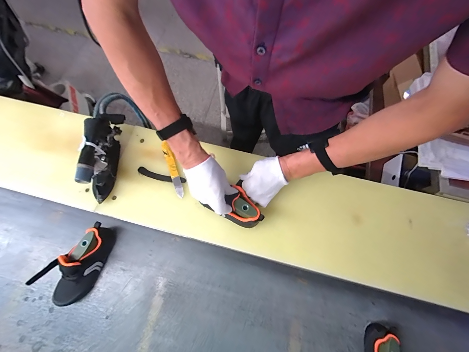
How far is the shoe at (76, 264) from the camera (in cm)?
50.0
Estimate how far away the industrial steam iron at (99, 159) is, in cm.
53.2
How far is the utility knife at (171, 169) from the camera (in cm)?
57.2
